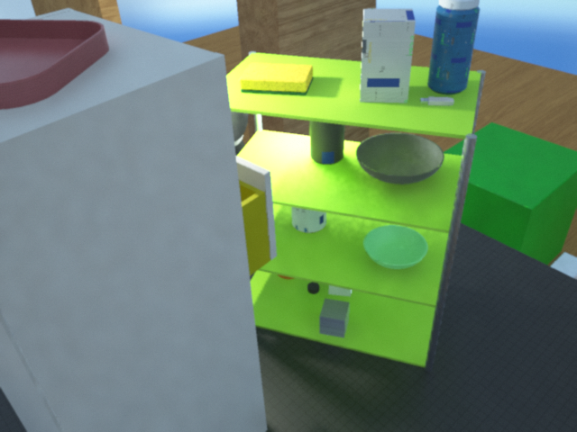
How far from the camera would you say the jar at pixel (453, 45) is?

801 mm.

Between the spot at pixel (350, 299) and the box at pixel (387, 55), how far is it?

592 mm.

Of the plug at pixel (437, 101) and the spot at pixel (467, 199), which lies nearer to the camera?

The plug at pixel (437, 101).

Report the depth value at the cube at pixel (334, 318).

1087 mm.

